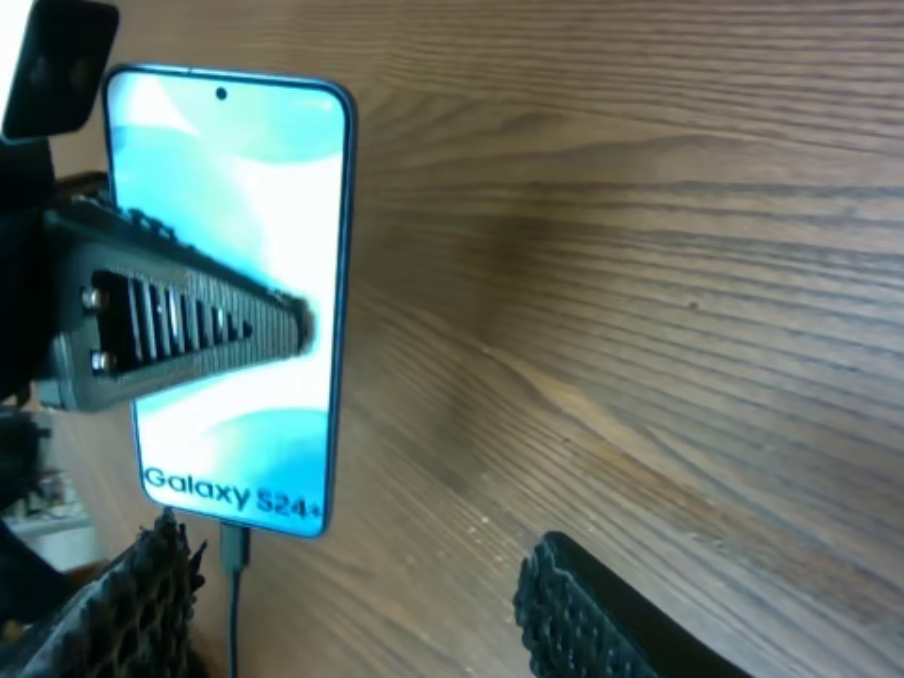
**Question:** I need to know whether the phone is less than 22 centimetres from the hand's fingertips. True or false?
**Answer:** True.

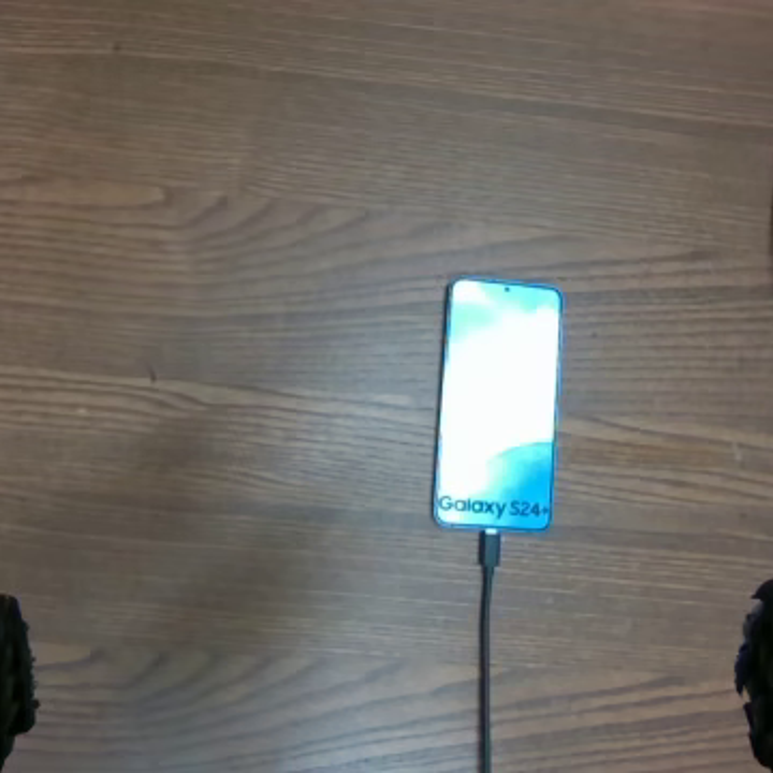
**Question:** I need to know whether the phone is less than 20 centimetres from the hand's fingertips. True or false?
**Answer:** False.

